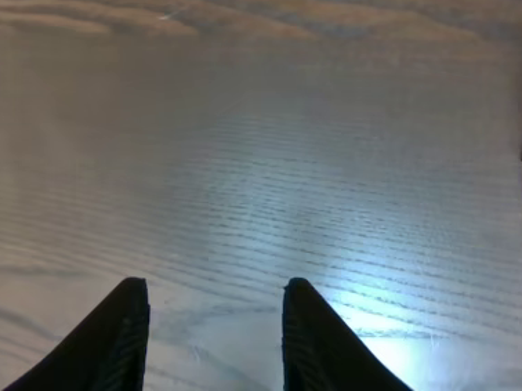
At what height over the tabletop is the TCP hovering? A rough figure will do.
20 centimeters
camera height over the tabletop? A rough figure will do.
28 centimeters
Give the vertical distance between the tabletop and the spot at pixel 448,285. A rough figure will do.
0 centimeters
